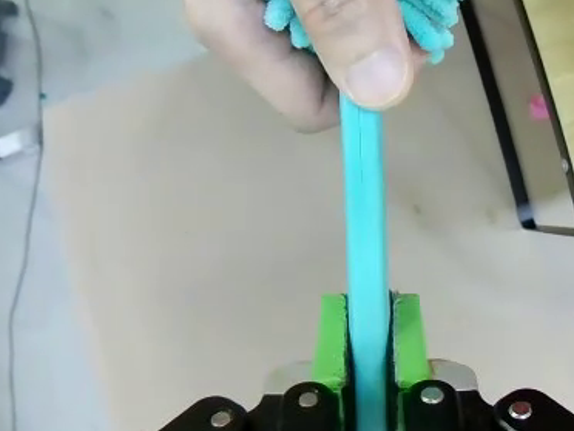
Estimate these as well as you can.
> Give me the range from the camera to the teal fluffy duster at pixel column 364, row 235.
It's roughly 0.130 meters from the lens.
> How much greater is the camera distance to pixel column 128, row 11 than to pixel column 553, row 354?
1.071 meters, approximately.
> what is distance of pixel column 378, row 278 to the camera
0.129 meters or so.
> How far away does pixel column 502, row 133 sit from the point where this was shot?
0.412 meters from the camera.
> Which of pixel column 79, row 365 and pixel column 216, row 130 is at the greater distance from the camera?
Pixel column 79, row 365.
